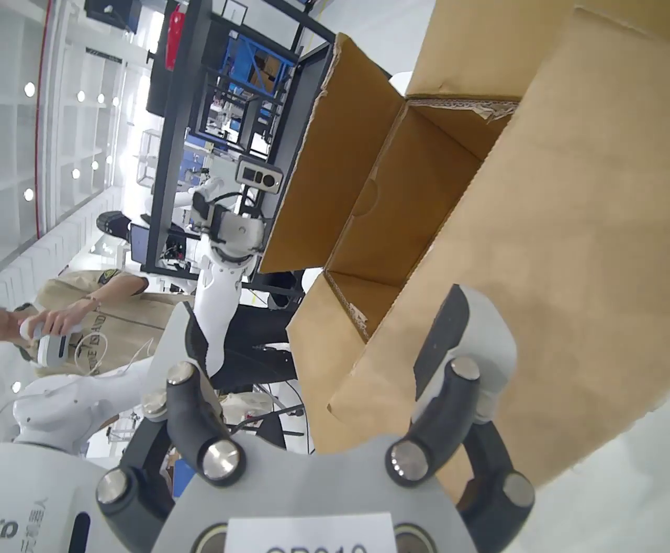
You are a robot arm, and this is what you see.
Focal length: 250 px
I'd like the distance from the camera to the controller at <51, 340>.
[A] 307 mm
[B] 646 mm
B
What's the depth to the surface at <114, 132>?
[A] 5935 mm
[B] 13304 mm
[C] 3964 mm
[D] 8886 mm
C
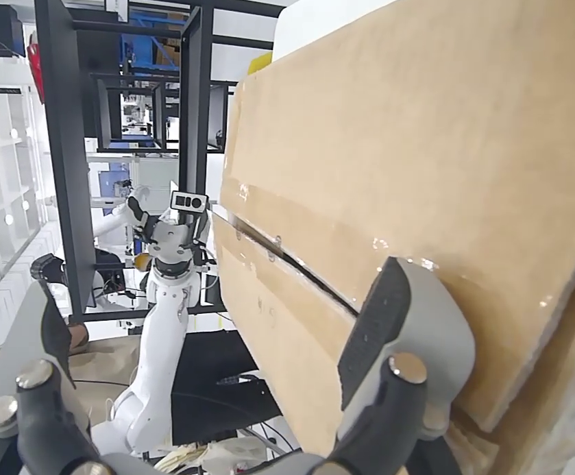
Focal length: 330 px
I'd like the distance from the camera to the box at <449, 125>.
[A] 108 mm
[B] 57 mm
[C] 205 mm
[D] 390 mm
A
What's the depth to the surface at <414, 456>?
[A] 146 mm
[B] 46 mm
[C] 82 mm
C
